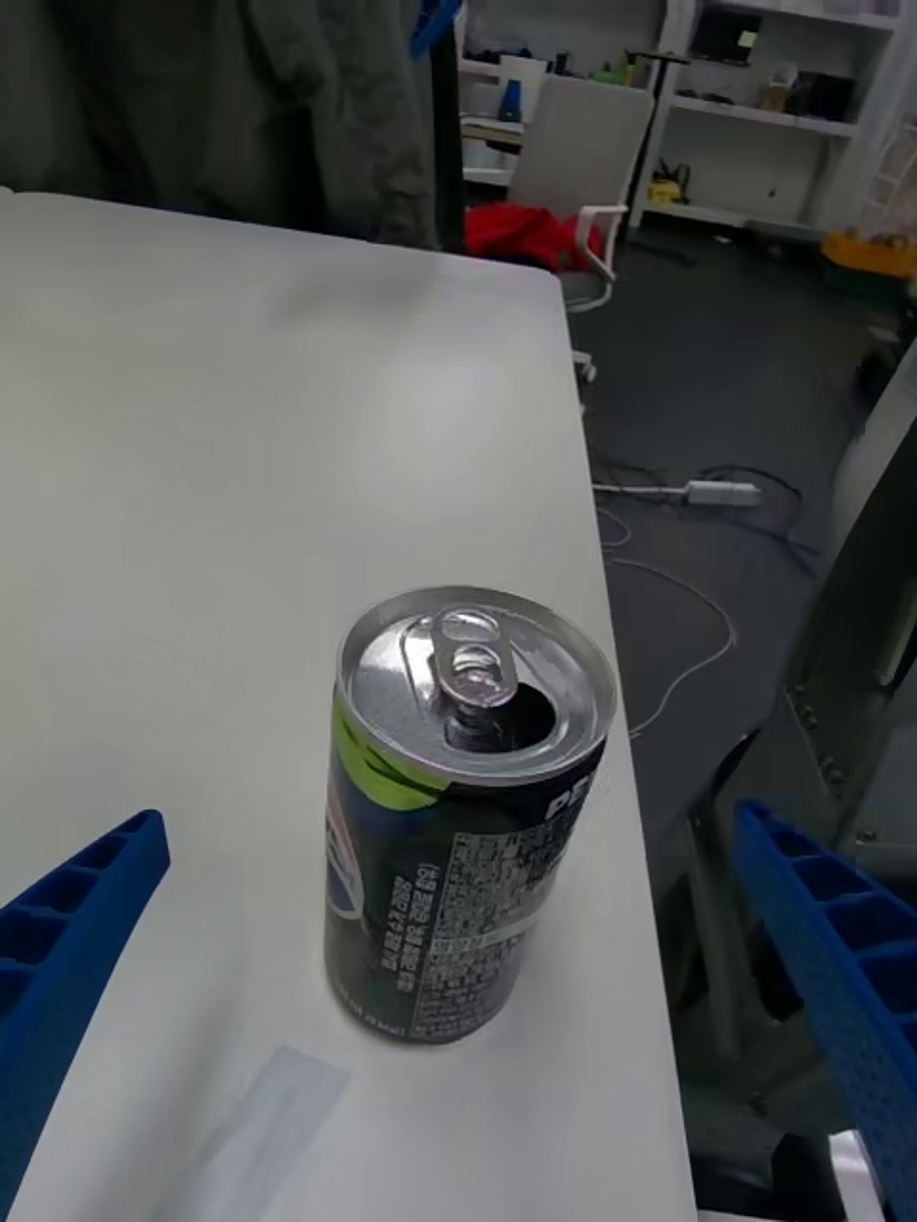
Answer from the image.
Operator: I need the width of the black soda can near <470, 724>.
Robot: roughly 4.7 cm
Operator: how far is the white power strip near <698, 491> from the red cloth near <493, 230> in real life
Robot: roughly 105.8 cm
